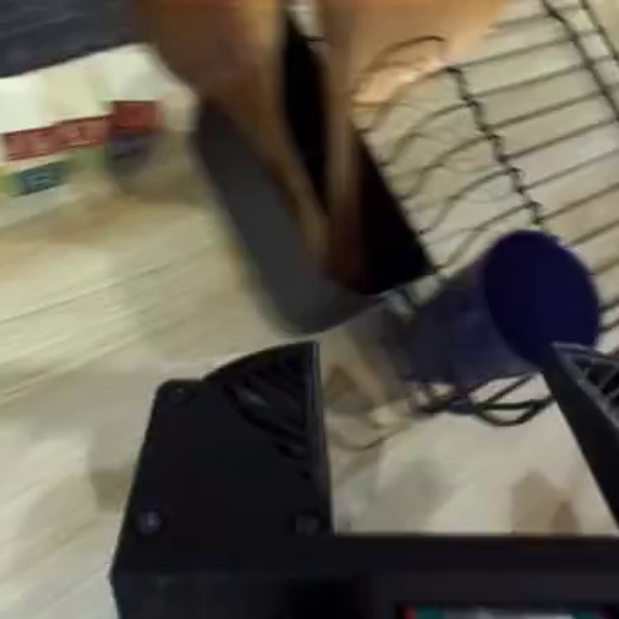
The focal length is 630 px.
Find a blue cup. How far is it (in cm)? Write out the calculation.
Pixel: (520, 303)
Edge pixels: (405, 355), (589, 272)
Span in pixels = √((589 − 405)² + (355 − 272)²) = 202 px
Real span ≈ 11.6 cm
Distance = focal length × real span ÷ span in pixels = 630 × 11.6 ÷ 202 = 36.2 cm
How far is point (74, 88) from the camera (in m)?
0.34
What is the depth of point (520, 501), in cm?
42.6
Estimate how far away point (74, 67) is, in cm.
34.1
